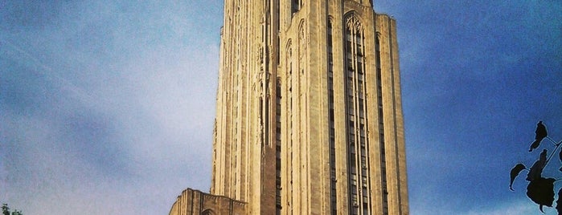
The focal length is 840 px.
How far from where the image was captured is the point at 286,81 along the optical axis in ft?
246

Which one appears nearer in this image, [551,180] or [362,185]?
[551,180]

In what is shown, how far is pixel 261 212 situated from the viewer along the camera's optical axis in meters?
68.9

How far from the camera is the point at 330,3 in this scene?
73250 mm

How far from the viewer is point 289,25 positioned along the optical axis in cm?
7812

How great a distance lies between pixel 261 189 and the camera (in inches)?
2758

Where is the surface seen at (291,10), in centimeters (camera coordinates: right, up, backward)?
(100, 933, -7994)

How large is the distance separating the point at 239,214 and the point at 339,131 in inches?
460

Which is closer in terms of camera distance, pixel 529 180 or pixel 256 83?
pixel 529 180

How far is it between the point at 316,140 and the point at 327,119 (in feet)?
7.62

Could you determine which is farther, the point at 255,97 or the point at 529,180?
the point at 255,97

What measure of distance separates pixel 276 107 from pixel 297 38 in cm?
650

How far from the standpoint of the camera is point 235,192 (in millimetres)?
78375

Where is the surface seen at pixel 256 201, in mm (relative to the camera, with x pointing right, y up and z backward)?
(-2037, -7978, -70688)

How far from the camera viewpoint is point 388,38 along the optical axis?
75.1m

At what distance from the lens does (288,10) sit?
7950 centimetres

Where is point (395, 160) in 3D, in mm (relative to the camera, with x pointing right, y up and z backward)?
(9454, -4361, -69312)

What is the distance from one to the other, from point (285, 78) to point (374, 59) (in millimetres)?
8155

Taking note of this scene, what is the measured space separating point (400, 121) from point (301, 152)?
32.6 feet

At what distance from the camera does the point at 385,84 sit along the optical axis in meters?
72.7

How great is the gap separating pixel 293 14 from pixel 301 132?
46.0 feet
